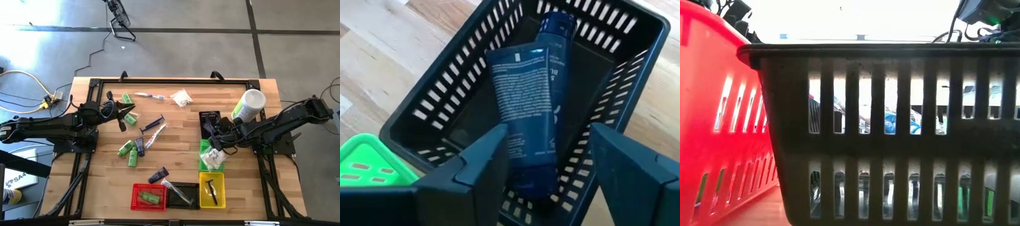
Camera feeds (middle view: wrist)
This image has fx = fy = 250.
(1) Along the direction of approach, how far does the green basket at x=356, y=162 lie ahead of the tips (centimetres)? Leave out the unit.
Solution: 1.0
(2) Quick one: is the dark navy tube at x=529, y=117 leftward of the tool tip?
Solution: Yes.
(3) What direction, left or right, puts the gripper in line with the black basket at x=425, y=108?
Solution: left
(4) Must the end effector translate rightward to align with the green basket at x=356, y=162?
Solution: No.
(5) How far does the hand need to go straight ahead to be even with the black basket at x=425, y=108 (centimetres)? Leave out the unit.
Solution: 3.8
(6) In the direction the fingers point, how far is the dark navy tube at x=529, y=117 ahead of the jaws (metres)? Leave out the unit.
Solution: 0.046
